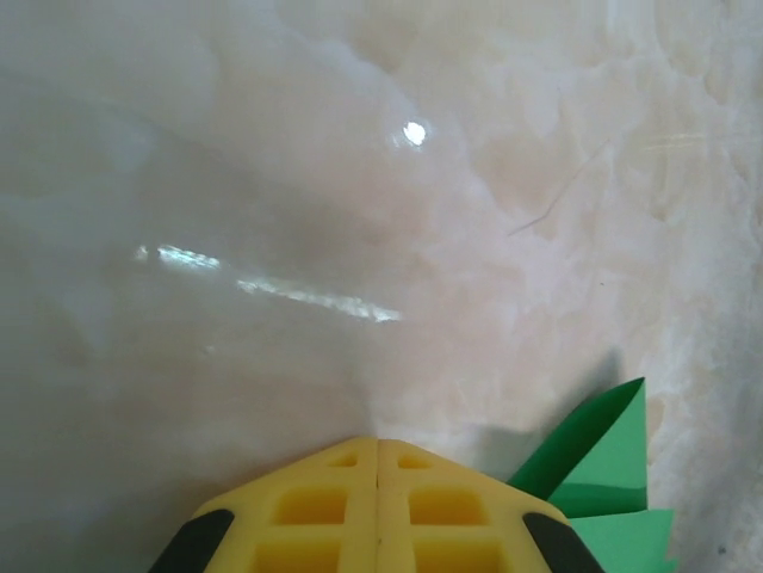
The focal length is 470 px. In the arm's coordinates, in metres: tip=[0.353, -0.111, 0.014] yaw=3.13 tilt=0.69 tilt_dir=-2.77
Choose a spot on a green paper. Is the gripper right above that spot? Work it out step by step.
Green paper: pixel (589, 466)
Spot straight below the gripper: (372, 458)
Gap right in the image ~ 0.064 m
Gap up in the image ~ -0.020 m
Image right, in the arm's axes = (cos(yaw), sin(yaw)) = (cos(3.13), sin(3.13)) = (-1.000, 0.012)
Image up, in the arm's axes = (-sin(yaw), cos(yaw)) = (-0.012, -1.000)
Move = gap right * image right + gap up * image up = 0.064 * (-1.000, 0.012) + (-0.020) * (-0.012, -1.000) = (-0.064, 0.021) m
Goal = tip + move = (0.353, -0.111) + (-0.064, 0.021) = (0.289, -0.090) m
Distance to move = sqrt((-0.064)**2 + 0.021**2) = 0.067 m
Lined up (within 0.02 m)? 0.067 >= 0.02, so no
